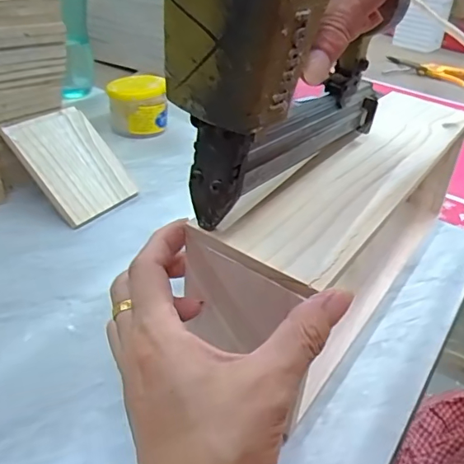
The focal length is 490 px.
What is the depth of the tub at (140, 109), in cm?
66.3
